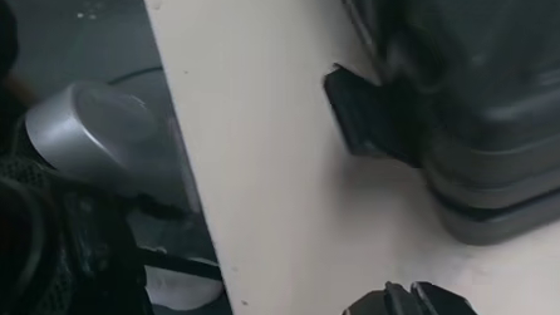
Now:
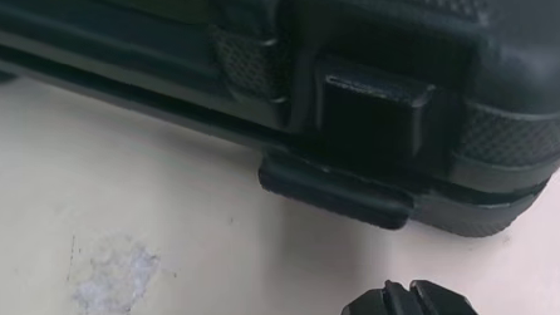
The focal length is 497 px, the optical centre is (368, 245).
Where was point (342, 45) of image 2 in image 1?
moved
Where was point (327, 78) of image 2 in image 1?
moved
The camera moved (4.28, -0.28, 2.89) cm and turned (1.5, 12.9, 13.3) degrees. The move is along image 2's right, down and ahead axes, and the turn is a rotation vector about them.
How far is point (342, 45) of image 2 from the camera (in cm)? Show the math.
Match in image 1: it moved, so can't triangulate
Depth by eye: about 7.2 cm
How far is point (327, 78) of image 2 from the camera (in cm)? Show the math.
Match in image 1: it moved, so can't triangulate
Depth by eye: about 7.5 cm
